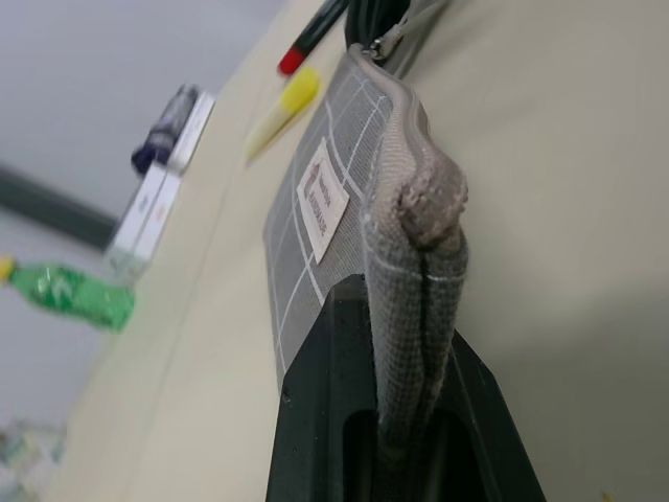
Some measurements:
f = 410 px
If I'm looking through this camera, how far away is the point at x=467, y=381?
6 cm
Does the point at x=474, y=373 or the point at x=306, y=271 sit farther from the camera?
the point at x=306, y=271
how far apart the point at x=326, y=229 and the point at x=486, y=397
9 cm
